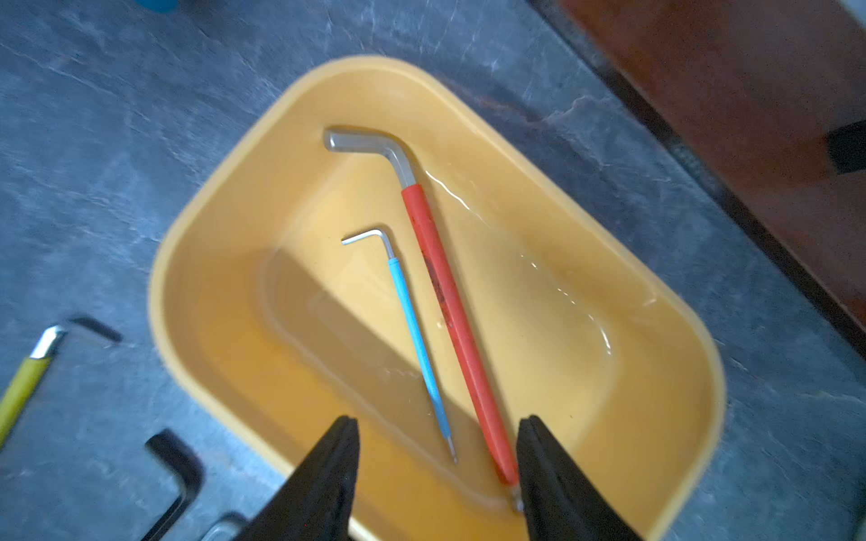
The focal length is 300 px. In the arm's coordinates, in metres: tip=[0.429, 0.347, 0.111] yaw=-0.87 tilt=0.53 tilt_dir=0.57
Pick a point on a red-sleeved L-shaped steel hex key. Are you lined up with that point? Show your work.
Red-sleeved L-shaped steel hex key: at (341, 139)
Going straight down, the gripper lands at: (422, 363)
Gap right in the image ≈ -0.045 m
Gap up in the image ≈ 0.115 m
Image right, in the arm's axes = (cos(yaw), sin(yaw)) = (cos(-0.87), sin(-0.87)) = (0.645, -0.764)
Image up, in the arm's axes = (-sin(yaw), cos(yaw)) = (0.764, 0.645)
Move = gap right × image right + gap up × image up = -0.045 × (0.645, -0.764) + 0.115 × (0.764, 0.645) = (0.059, 0.109) m
Goal = tip + move = (0.429, 0.347) + (0.059, 0.109) = (0.488, 0.456) m
Length of the move = √(0.059² + 0.109²) = 0.124 m
Lined up (within 0.02 m)? 0.124 ≥ 0.02, so no
